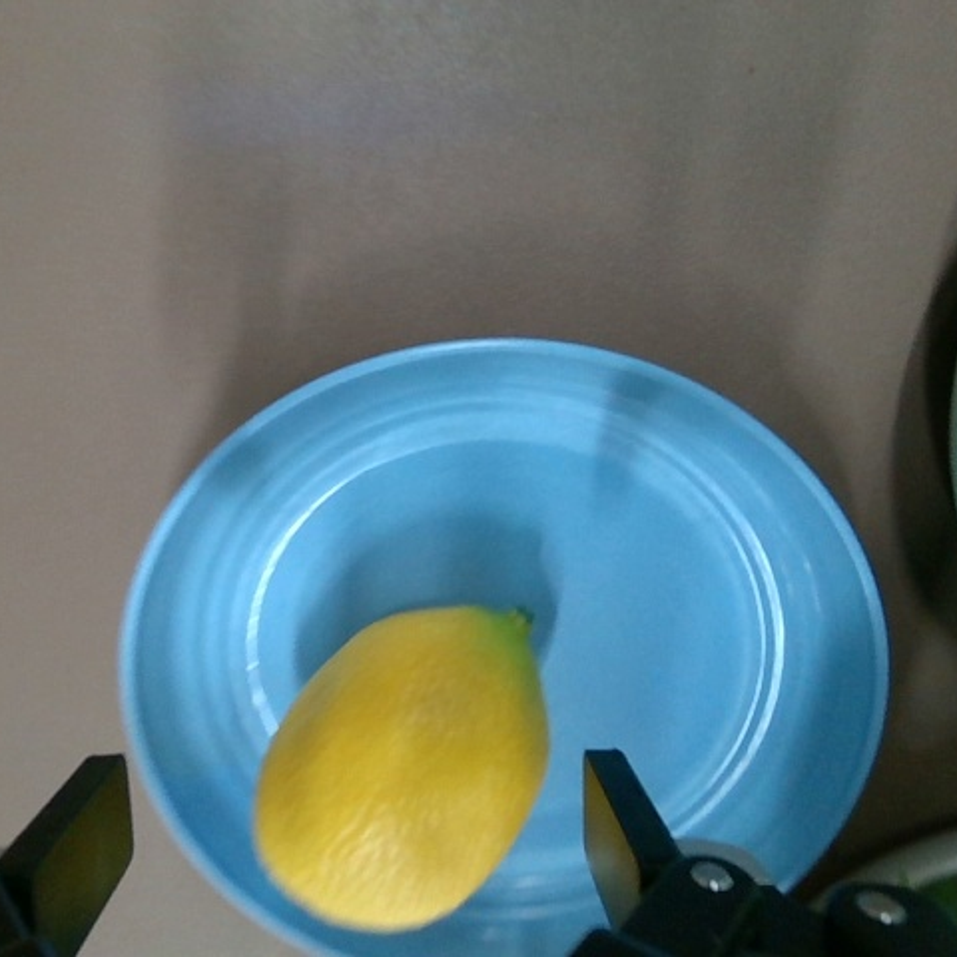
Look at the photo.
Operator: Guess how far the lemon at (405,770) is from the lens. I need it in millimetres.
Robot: 159
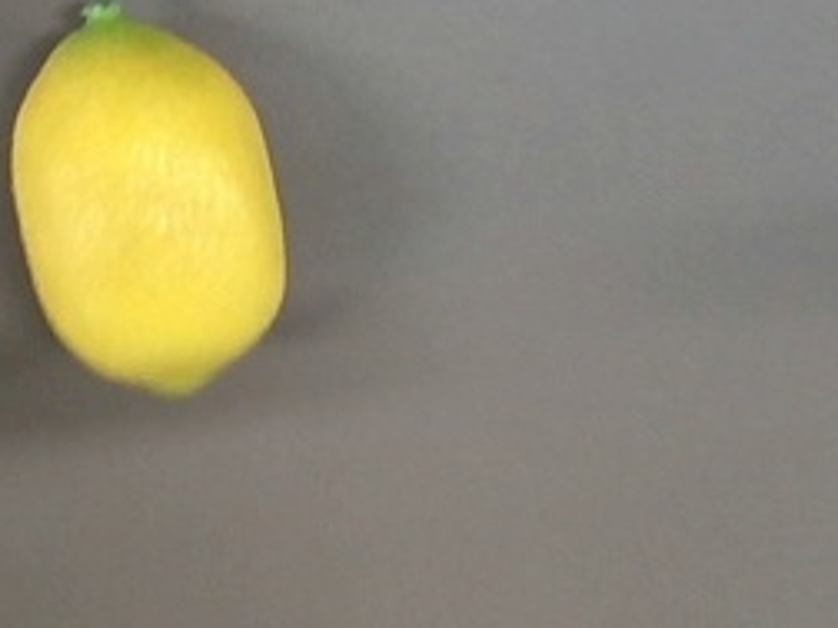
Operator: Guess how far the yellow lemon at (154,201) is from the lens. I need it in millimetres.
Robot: 276
